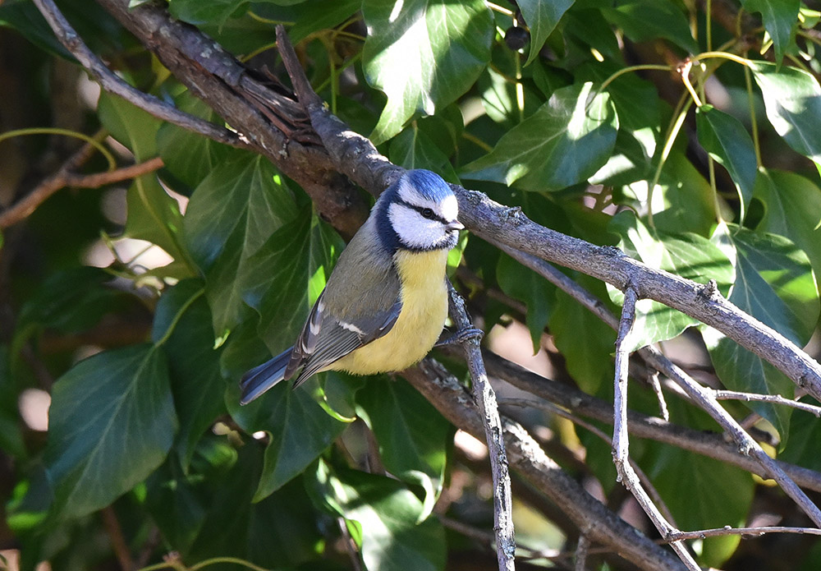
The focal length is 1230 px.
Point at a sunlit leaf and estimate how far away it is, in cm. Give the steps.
Pixel: (553, 144)
Opposite edges: (463, 177), (614, 111)
Span in pixels = √((614 − 463)² + (177 − 111)²) = 165 px
True span ≈ 5.4 cm
Distance from the camera = focal length × true span / span in pixels = 1230 × 5.4 / 165 = 40.3 cm
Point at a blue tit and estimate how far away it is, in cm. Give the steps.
Pixel: (378, 291)
Opposite edges: (246, 402), (451, 192)
Span in pixels = √((451 − 246)² + (402 − 192)²) = 293 px
True span ≈ 10.8 cm
Distance from the camera = focal length × true span / span in pixels = 1230 × 10.8 / 293 = 45.3 cm
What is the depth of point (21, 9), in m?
0.488
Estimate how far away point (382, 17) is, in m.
0.391
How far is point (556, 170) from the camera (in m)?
0.406
